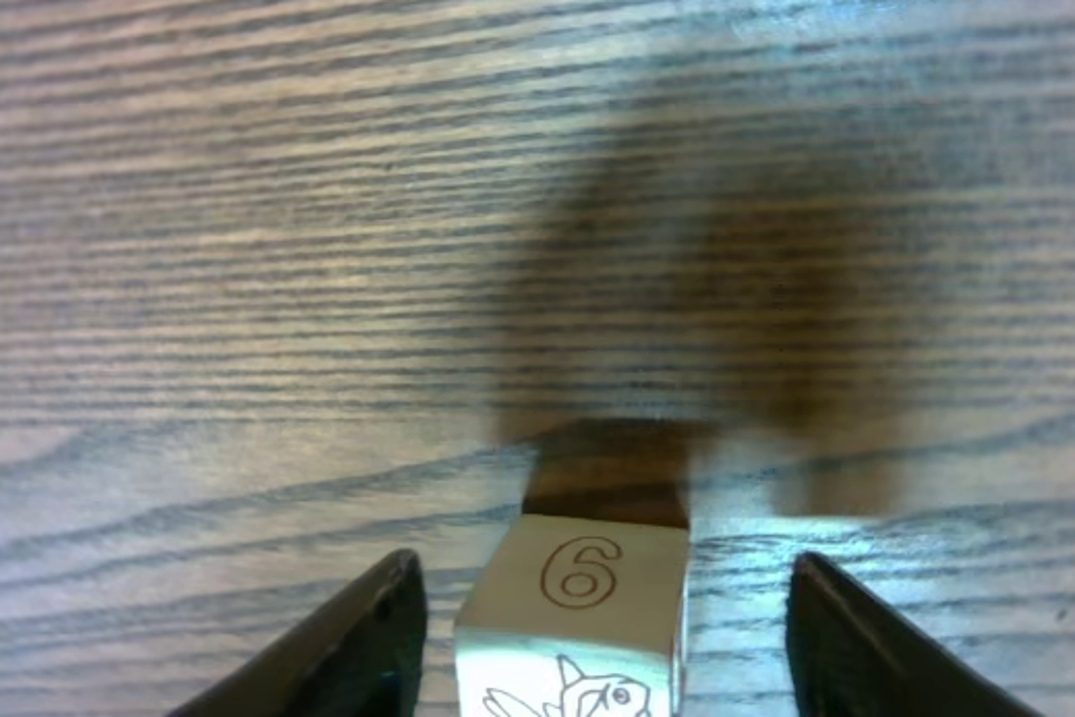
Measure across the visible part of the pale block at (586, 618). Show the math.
True size ~ 3.1 cm
Endpoints: (461, 614), (684, 622)
Size in pixels = sqrt((684 - 461)**2 + (622 - 614)**2) = 223 px
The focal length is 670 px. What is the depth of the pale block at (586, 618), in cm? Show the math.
Distance = focal length * true size / size in pixels = 670 * 3.1 / 223 = 9.3 cm
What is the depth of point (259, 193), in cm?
11.2
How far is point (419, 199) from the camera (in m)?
0.11
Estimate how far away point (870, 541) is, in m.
0.11
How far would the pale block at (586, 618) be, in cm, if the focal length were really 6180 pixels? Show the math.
Distance = focal length * true size / size in pixels = 6180 * 3.1 / 223 = 85.9 cm
